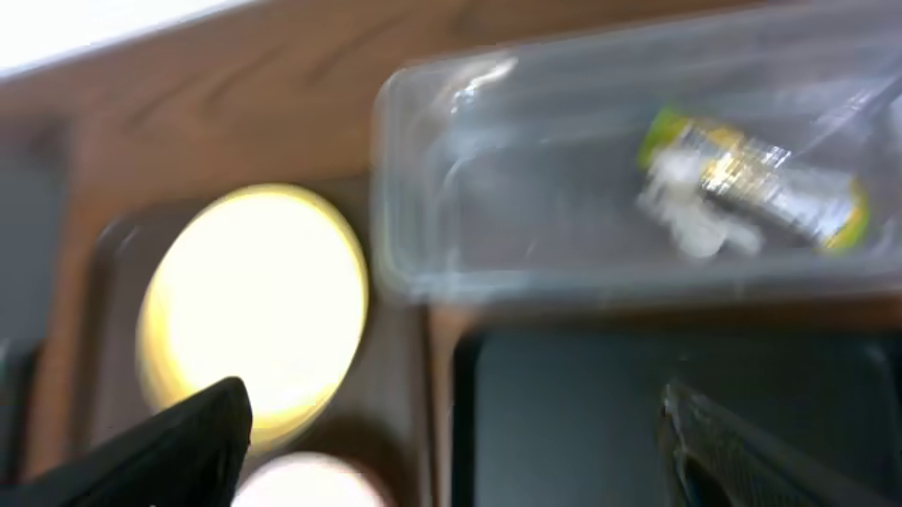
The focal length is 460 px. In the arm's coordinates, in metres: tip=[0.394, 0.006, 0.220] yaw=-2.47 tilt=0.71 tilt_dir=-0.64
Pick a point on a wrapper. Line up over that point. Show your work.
Wrapper: pixel (747, 185)
Where the gripper would land: (519, 386)
Error right in the image ≈ 0.142 m
Error up in the image ≈ 0.119 m
Image right, in the arm's axes = (cos(yaw), sin(yaw)) = (cos(-2.47), sin(-2.47)) = (-0.783, -0.622)
Image up, in the arm's axes = (-sin(yaw), cos(yaw)) = (0.622, -0.783)
Move = error right × image right + error up × image up = 0.142 × (-0.783, -0.622) + 0.119 × (0.622, -0.783) = (-0.037, -0.182) m
Target = tip + move = (0.394, 0.006) + (-0.037, -0.182) = (0.357, -0.176) m
Length of the move = √((-0.037)² + (-0.182)²) = 0.186 m
Lined up before the move (within 0.02 m)? 0.186 ≥ 0.02, so no
